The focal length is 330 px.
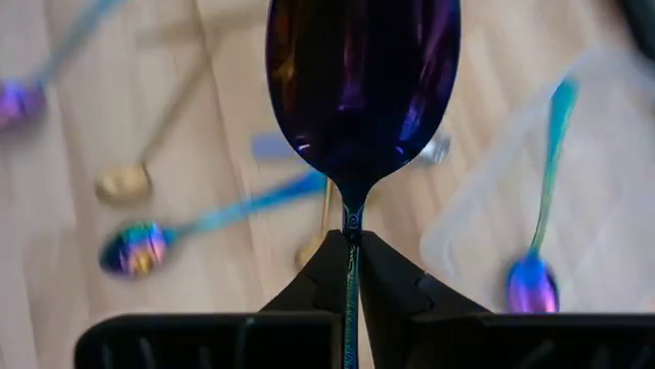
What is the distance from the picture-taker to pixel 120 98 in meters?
0.293

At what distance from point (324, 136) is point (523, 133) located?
0.272 m

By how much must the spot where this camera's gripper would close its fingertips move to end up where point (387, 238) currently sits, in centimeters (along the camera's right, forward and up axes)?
(4.0, 17.0, -2.6)

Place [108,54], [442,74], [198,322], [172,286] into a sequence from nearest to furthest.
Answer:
[198,322]
[442,74]
[172,286]
[108,54]

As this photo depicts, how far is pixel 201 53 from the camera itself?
0.989 ft

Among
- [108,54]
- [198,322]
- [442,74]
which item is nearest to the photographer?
[198,322]

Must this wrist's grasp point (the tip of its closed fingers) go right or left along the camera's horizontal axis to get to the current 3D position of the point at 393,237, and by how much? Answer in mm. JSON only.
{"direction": "right", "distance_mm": 46}

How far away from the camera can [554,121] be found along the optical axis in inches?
11.83

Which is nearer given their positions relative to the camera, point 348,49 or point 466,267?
point 348,49

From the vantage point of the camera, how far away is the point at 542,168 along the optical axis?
0.962 feet

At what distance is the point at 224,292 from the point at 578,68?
0.379 meters

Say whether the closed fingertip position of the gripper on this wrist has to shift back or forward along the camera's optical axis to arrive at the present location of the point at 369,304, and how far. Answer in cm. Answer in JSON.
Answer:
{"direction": "back", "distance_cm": 1.7}

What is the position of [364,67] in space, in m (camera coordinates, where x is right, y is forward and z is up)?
(0.010, 0.089, 0.032)

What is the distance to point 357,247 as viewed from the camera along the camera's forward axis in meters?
0.102

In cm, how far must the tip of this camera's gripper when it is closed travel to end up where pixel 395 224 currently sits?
18.0

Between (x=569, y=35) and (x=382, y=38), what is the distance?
13.09 inches

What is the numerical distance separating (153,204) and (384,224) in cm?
19.6

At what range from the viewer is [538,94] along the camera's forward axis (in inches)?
11.99

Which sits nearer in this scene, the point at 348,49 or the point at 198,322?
the point at 198,322

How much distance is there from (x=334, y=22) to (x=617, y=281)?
1.097 ft

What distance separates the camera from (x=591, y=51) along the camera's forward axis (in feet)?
1.026

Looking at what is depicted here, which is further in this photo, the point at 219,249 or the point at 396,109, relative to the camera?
the point at 219,249

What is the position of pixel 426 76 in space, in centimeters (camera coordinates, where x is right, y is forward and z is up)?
(2.7, 8.8, 2.9)

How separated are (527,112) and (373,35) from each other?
10.85 inches

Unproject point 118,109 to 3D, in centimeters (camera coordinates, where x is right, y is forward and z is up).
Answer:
(-18.4, 29.1, 6.8)

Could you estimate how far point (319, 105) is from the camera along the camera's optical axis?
0.093m

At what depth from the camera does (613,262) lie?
11.08 inches
